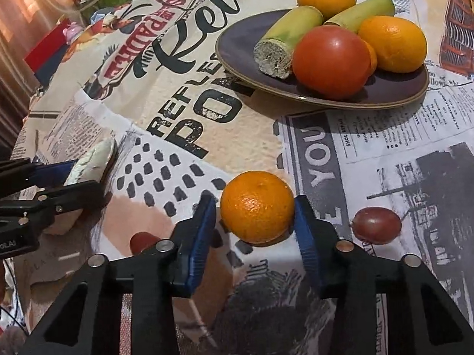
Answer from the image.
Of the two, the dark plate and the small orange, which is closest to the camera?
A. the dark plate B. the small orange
B
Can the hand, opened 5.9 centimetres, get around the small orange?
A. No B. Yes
B
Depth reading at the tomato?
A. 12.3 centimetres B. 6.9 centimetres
A
